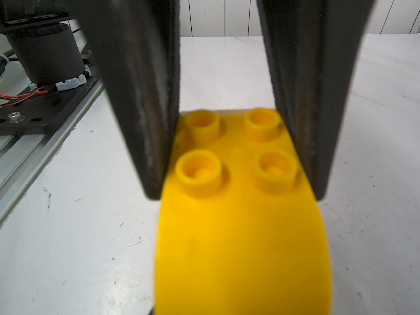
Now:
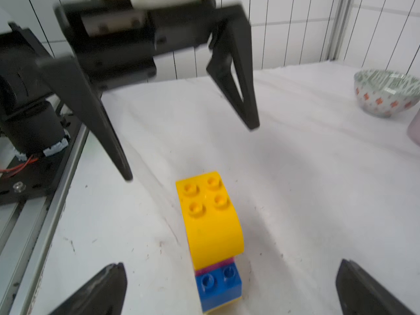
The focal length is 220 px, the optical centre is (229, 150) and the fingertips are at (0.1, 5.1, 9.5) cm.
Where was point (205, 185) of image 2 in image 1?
[243, 121]
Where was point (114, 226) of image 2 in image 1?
[107, 186]
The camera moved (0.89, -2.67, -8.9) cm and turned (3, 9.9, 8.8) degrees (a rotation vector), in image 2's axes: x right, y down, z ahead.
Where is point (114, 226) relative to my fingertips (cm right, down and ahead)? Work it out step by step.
In image 1: (107, 186)
Lens distortion: small
With the camera's turn undone = (107, 186) rotated by (-3, -9.9, -8.8) degrees = (59, 227)
Disparity in x = 59 - 114 = -55 px
Pixels from centre = 59 - 229 = -170 px
Depth = (focal length * move right - pixels from centre * move ahead) / disparity = (220 * 0.89 - (-170) * (-8.9)) / (-55) = (195.8 - 1513) / (-55) = -1317.2 / (-55) = 23.9 cm
Right of the camera ≈ -12.5 cm
Down from the camera ≈ 7.6 cm
Offset = (right, down, depth) - fingertips = (-12.5, 7.6, 23.9) - (0.1, 5.1, 9.5) = (-12.6, 2.5, 14.4) cm
Would the fingertips close on that exact spot? no
